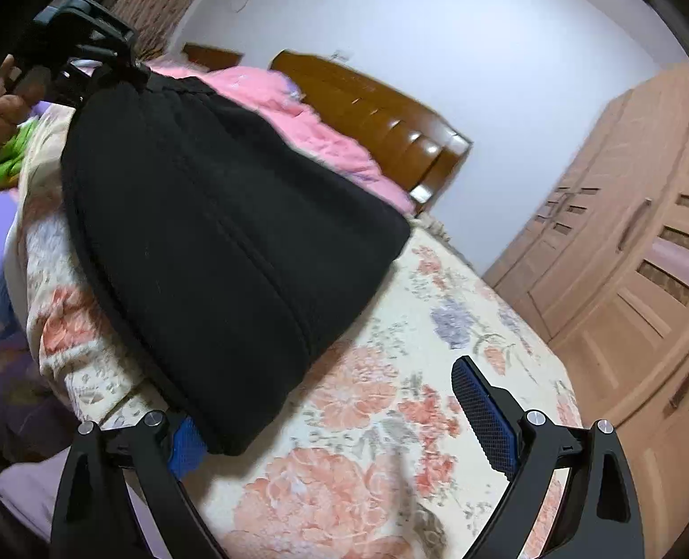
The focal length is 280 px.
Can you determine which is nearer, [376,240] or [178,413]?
[178,413]

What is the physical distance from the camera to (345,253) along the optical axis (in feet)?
0.591

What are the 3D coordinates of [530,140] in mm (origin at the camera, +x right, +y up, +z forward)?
(1256, 953, 1366)

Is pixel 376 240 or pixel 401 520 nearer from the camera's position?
pixel 401 520

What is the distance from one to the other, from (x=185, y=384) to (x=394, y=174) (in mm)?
1769

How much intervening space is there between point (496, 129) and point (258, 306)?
200.8 cm

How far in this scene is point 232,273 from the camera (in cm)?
10.3

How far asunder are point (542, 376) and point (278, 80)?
205.8 cm

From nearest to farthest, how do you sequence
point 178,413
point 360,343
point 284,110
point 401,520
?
point 178,413 < point 401,520 < point 360,343 < point 284,110

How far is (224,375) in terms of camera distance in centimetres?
8.5

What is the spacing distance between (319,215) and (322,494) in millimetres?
173

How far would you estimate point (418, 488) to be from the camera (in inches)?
4.82

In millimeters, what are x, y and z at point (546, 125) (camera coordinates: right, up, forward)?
(1381, 1069, 1275)

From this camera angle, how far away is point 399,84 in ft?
5.322

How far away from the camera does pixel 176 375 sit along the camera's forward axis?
75mm

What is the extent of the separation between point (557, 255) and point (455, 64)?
154.5cm

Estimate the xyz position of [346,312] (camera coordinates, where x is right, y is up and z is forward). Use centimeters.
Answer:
(0.1, -1.9, 15.9)

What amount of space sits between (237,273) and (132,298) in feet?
0.144

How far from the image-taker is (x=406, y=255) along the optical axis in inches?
15.03

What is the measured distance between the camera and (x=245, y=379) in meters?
0.090

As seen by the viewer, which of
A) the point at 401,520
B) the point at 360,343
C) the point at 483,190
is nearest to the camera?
the point at 401,520

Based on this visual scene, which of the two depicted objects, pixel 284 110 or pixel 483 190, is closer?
pixel 284 110

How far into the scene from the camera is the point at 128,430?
0.053 metres
